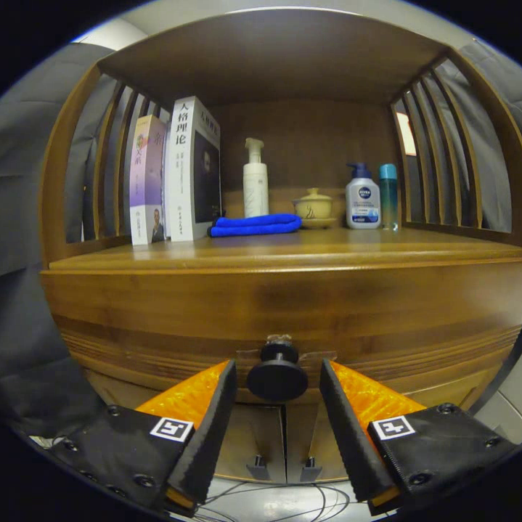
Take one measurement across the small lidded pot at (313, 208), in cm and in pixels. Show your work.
Actual size ≈ 7.0 cm
Edges: (294, 212), (333, 205)
Apparent size = sqrt((333 - 294)^2 + (212 - 205)^2) = 40 px
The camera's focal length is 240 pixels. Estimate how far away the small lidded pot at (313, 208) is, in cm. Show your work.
Depth = focal length * actual size / apparent size = 240 * 7.0 / 40 = 42.0 cm
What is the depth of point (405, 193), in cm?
44.8
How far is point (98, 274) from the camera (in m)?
0.169
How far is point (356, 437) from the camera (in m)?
0.062
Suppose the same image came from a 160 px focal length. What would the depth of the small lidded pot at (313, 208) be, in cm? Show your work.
Depth = focal length * actual size / apparent size = 160 * 7.0 / 40 = 28.0 cm
